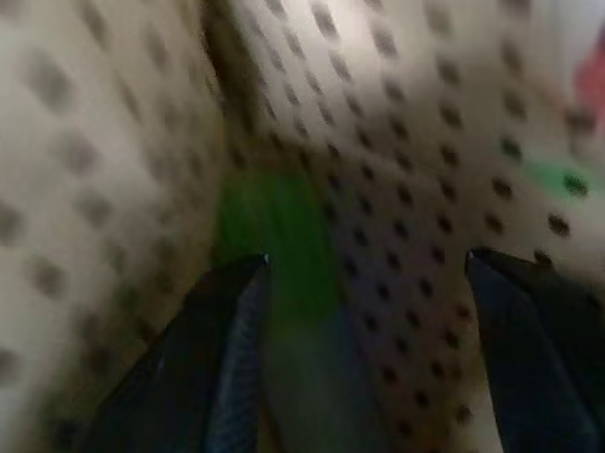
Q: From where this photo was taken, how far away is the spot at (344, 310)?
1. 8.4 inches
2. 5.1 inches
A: 2
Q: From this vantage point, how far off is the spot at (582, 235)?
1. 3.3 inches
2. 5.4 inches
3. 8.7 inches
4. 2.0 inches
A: 1
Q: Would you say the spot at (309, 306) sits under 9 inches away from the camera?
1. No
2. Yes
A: 2
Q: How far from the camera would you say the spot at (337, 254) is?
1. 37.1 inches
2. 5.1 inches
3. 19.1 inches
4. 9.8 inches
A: 2
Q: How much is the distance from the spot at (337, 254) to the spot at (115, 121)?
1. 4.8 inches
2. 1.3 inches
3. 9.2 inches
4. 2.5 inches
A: 4
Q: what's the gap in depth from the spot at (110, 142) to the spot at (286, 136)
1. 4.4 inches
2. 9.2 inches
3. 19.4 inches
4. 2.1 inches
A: 4
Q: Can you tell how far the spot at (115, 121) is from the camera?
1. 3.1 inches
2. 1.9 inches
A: 1
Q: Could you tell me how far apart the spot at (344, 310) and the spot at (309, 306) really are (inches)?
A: 0.3 inches
